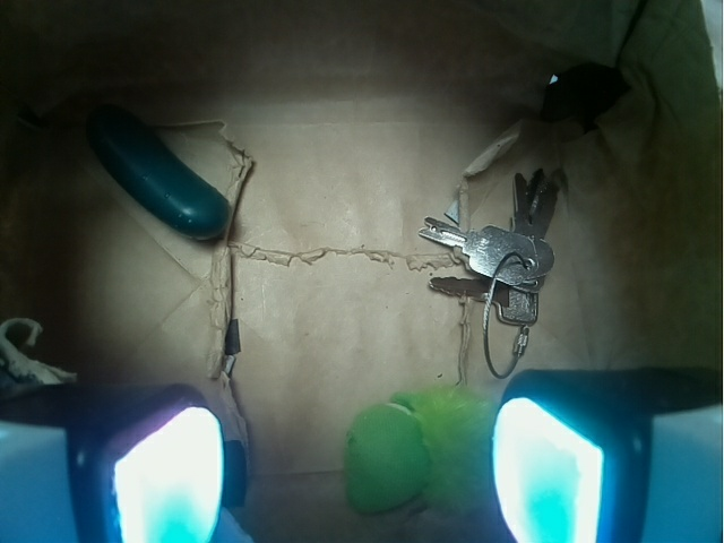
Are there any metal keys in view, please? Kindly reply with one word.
Yes
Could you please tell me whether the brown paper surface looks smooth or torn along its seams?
Torn and ragged along the seams
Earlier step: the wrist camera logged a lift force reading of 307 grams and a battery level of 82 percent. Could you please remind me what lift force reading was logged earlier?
The lift force reading logged earlier was 307 grams.
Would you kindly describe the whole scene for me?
The view looks down into what appears to be a brown paper bag or paper-lined container with ragged seams. A dark teal, elongated object lies at the upper left, a bunch of metal keys on a wire ring is at the right, and a fuzzy bright green item is near the bottom. Two brightly lit gripper fingers show at the lower left and lower right.
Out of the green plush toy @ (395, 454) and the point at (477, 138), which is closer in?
The green plush toy @ (395, 454).
